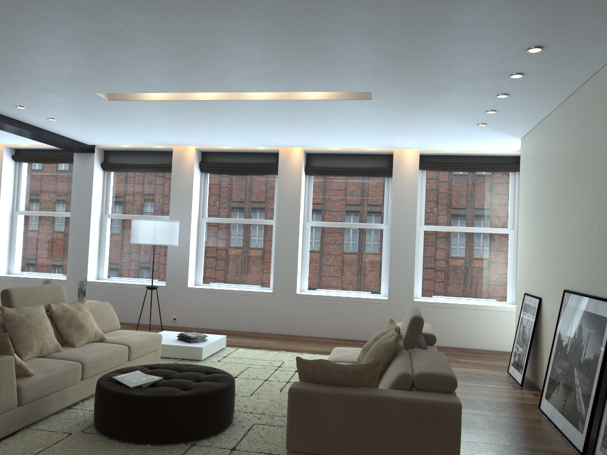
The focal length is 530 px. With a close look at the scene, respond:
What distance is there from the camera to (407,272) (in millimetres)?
8149

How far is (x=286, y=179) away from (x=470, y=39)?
496 centimetres

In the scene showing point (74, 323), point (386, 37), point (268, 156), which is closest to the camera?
point (386, 37)

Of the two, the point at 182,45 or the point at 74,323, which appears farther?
the point at 74,323

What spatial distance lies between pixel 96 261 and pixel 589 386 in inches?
312

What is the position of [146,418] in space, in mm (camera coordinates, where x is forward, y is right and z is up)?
(3587, -1074, -1304)

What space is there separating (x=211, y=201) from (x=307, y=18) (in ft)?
19.1

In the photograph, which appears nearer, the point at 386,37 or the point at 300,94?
the point at 386,37

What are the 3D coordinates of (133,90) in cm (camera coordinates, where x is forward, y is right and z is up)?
(557, -180, 145)

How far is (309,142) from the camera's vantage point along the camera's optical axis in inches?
310

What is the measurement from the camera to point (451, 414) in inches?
116

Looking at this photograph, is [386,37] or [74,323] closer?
[386,37]

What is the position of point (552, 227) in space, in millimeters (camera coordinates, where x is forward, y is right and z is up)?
(5477, 2591, 3)

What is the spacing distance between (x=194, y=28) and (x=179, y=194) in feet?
17.1

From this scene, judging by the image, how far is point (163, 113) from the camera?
650 centimetres

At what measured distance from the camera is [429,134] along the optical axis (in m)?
6.97

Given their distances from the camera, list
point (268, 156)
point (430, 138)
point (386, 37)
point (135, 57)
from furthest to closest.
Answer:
point (268, 156) → point (430, 138) → point (135, 57) → point (386, 37)

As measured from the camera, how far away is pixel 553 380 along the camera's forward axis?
15.5 ft

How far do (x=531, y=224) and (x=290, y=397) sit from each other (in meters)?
4.38

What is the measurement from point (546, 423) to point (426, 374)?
2.06 m

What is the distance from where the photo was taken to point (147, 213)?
9.32m

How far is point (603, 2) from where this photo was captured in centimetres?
320

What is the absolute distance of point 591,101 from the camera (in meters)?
4.49
